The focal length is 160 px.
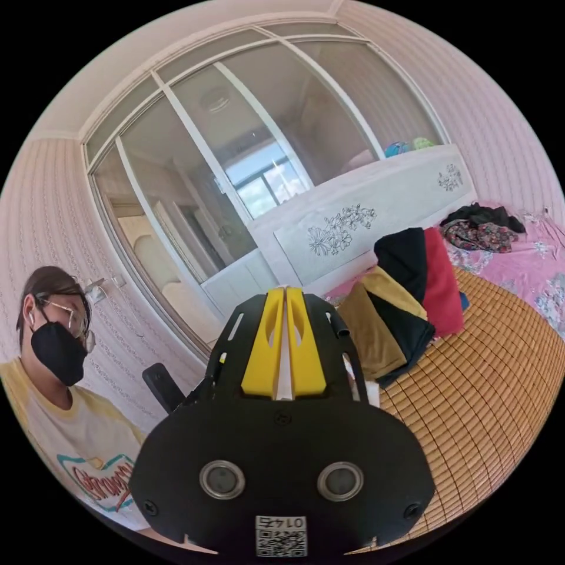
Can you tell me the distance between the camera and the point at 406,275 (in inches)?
14.86

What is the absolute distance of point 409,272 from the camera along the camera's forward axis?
377 millimetres
